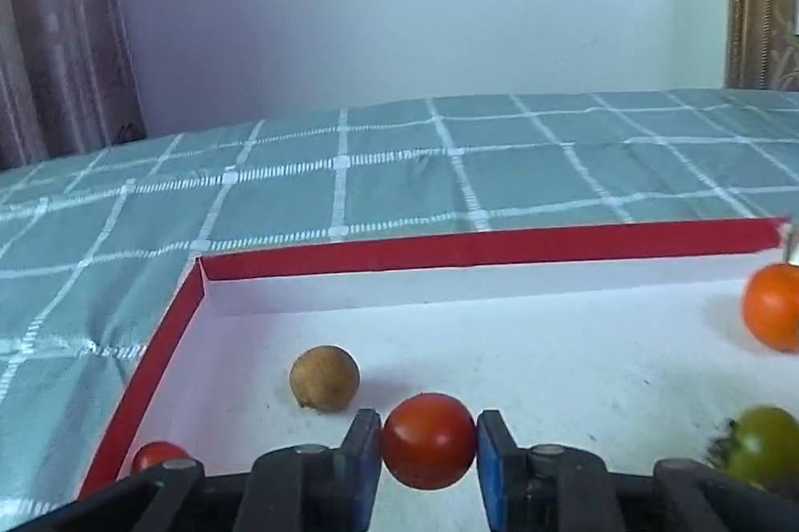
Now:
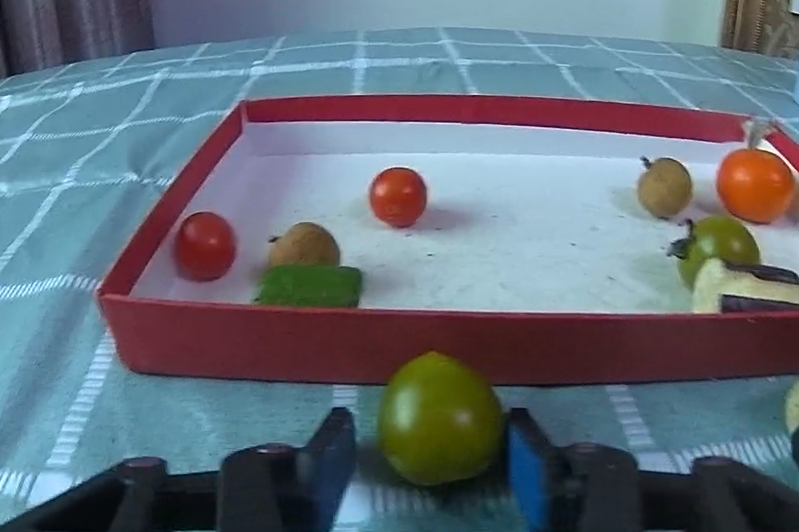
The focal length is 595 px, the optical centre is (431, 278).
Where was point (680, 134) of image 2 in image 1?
[705, 250]
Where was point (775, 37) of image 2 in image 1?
[782, 62]
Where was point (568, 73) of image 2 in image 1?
[573, 155]
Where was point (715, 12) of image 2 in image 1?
[719, 43]
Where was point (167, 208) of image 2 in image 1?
[114, 439]
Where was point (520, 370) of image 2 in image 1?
out of view
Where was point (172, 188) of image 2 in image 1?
[118, 410]
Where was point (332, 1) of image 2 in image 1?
[318, 60]
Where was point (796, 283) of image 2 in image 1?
out of view
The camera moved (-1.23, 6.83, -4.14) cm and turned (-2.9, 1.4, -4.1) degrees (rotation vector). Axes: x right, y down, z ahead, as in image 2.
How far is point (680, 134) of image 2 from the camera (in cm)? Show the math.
Same point in image 1: (705, 250)
Lens distortion: too large to triangulate
Depth by eye ≈ 33.1 cm
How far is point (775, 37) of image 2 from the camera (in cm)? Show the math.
Same point in image 1: (782, 62)
Lens distortion: too large to triangulate
Depth by eye ≈ 90.6 cm
